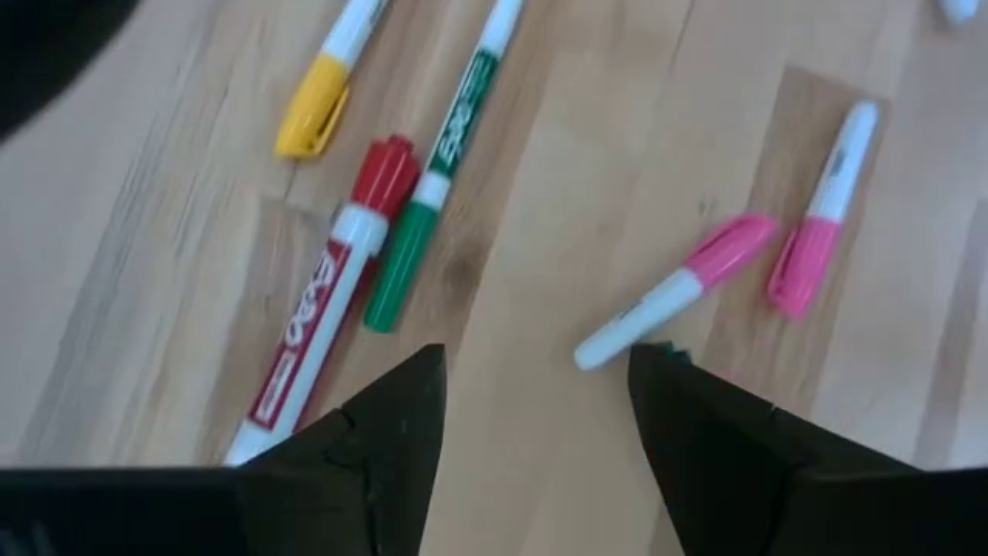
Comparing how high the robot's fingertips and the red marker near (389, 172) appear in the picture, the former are lower.
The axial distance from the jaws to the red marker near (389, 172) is 7.2 cm.
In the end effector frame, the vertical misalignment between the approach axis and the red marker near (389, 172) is 3.3 cm up.
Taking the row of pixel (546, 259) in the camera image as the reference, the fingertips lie below it.
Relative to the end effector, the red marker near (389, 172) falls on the left.
